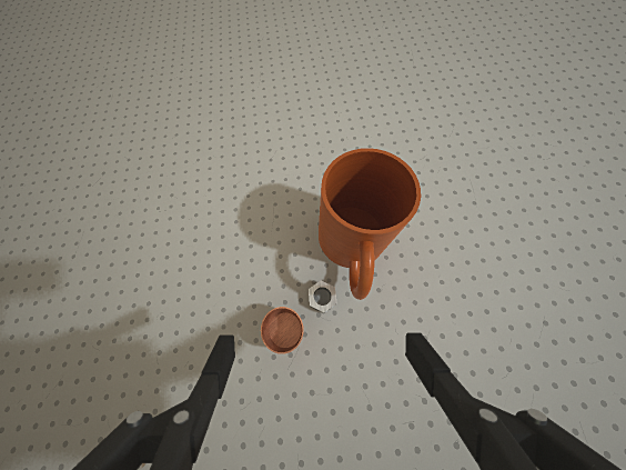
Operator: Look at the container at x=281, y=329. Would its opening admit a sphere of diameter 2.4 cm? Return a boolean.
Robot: true
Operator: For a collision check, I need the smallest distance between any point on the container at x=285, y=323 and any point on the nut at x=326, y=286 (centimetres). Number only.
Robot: 1.4
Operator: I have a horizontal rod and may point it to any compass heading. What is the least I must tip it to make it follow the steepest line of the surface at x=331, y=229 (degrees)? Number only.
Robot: 90
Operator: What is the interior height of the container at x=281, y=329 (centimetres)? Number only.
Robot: 3.0
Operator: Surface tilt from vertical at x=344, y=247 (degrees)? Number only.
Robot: 0
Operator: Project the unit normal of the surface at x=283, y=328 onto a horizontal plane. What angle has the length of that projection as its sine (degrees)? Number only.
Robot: 0
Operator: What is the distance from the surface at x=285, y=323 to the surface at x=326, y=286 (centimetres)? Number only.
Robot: 5.3
